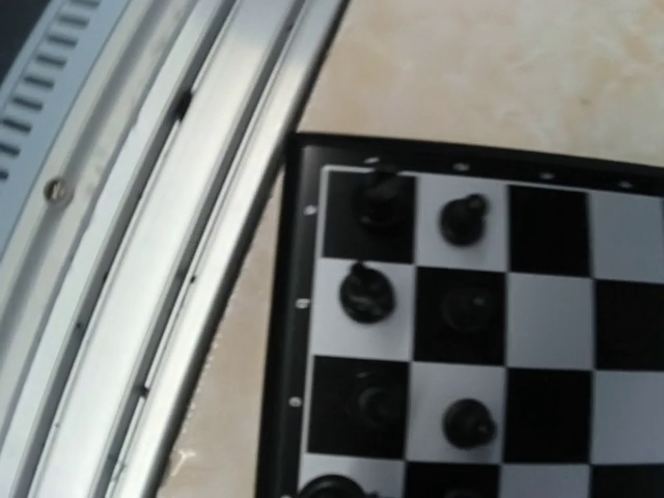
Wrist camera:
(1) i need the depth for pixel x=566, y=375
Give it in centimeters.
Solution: 16
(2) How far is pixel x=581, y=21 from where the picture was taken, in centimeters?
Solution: 21
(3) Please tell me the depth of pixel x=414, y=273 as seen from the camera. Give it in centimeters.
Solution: 17
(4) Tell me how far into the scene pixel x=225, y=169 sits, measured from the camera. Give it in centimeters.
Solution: 20
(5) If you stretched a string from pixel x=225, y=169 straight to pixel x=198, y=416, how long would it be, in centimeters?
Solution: 9
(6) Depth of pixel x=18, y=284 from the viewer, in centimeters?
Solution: 19
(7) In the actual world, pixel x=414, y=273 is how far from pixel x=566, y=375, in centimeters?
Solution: 6
